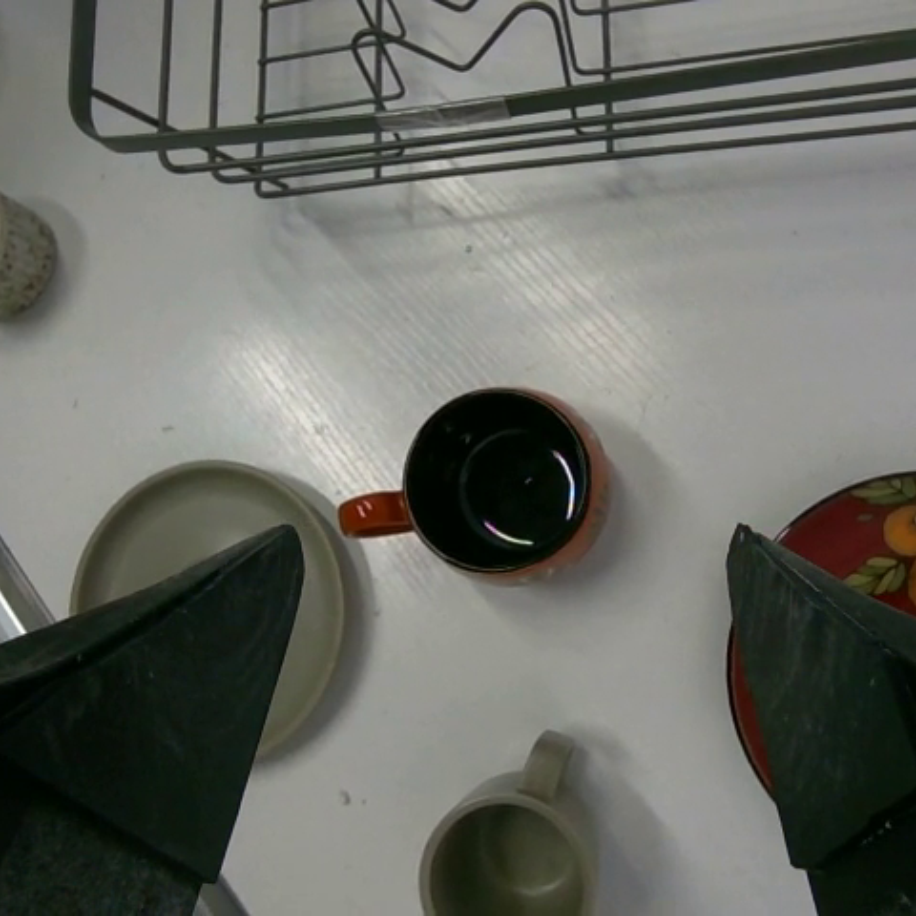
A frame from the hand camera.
### With scissors working down from the picture's top, which of the cup or the mug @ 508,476 do they reach first?
1. the mug 2. the cup
1. the mug

### Viewed upside down, would the mug look higher in the photo than the cup?
1. yes 2. no
2. no

### If the rack @ 279,96 were pushed to the right in the image, would it end up nearer the photo's centre?
1. no 2. yes
2. yes

